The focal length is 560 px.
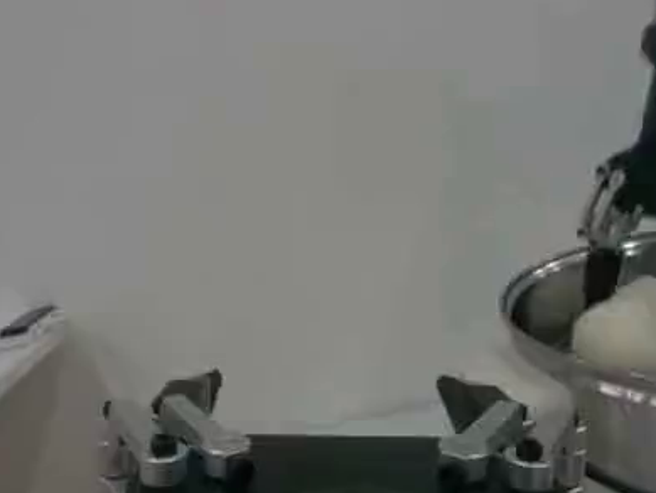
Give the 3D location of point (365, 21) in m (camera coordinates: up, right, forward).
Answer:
(0.255, 0.042, 0.630)

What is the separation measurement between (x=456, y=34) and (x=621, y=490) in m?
0.494

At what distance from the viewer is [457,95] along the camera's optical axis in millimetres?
647

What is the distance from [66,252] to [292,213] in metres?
0.287

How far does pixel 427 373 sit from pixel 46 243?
509mm

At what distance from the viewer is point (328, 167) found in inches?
26.20

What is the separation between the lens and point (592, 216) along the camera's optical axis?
381 mm

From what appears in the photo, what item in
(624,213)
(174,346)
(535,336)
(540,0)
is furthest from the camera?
(174,346)

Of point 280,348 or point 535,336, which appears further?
point 280,348

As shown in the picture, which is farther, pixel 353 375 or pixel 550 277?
pixel 353 375

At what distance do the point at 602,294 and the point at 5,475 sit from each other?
0.775m

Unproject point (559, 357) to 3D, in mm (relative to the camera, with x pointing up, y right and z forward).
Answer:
(-62, 130, 319)

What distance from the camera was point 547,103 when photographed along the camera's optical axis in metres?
0.645

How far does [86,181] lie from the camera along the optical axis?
66.3 centimetres

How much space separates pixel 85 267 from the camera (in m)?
0.685

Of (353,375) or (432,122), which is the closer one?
(432,122)

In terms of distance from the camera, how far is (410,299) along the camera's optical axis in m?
0.701

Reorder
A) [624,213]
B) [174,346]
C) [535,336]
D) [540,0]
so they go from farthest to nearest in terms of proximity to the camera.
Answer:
[174,346] → [540,0] → [535,336] → [624,213]

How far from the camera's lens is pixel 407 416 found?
708mm

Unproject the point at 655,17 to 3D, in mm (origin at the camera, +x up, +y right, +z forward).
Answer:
(136, 195, 338)

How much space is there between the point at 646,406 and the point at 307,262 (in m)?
0.453

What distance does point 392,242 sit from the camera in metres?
0.685

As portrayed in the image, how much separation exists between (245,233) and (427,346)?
0.271 metres
